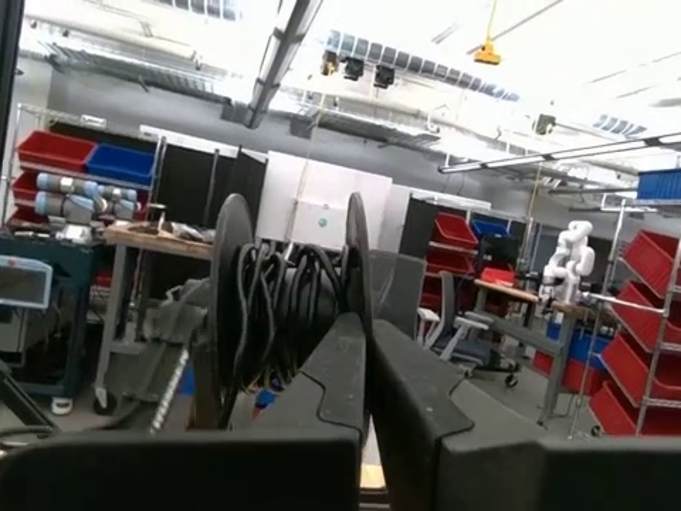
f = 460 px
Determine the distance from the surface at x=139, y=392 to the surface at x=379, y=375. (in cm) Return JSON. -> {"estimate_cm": 39.2}
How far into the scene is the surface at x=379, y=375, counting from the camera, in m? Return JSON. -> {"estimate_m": 0.086}
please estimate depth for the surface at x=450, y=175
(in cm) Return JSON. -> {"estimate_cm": 571.9}
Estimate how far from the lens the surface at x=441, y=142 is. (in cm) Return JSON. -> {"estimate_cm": 551.6}
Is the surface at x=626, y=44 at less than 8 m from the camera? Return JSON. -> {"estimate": true}
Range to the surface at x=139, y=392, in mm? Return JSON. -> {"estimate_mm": 413}
